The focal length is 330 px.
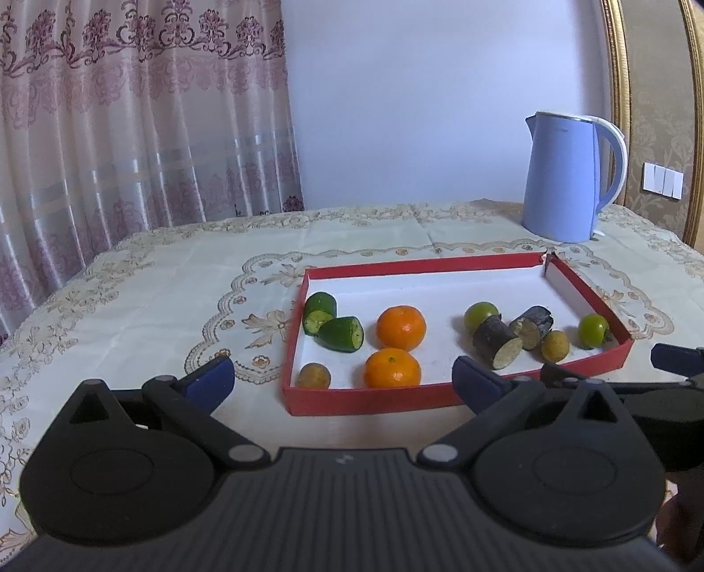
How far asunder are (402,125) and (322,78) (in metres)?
0.380

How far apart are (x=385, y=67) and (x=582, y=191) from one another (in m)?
0.888

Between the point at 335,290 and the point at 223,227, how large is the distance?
39.3 centimetres

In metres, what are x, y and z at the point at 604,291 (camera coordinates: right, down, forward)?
(0.339, 0.011, 0.349)

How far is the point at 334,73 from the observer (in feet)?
3.591

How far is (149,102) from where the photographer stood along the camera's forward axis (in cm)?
74.6

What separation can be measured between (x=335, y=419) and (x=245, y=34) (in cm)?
132.5

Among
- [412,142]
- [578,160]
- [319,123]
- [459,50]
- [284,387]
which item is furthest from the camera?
[319,123]

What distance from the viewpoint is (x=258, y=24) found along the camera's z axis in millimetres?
965

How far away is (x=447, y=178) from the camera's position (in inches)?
45.20

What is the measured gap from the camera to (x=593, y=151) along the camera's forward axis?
0.429m

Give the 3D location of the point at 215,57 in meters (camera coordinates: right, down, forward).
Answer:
(-0.466, -0.783, 0.869)

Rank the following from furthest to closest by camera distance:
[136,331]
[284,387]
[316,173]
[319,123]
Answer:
[316,173] > [319,123] > [136,331] > [284,387]

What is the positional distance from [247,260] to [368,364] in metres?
0.329

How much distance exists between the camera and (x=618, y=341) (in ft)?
0.798

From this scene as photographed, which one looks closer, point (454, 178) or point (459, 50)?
point (459, 50)

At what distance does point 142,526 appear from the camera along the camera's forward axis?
35 mm

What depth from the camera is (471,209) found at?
66.5 centimetres

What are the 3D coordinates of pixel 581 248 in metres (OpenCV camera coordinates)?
(0.403, -0.063, 0.476)

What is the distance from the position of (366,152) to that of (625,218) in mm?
948

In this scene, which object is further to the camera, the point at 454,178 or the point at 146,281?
the point at 454,178

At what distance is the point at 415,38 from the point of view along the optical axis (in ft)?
3.003

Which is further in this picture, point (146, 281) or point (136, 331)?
point (146, 281)
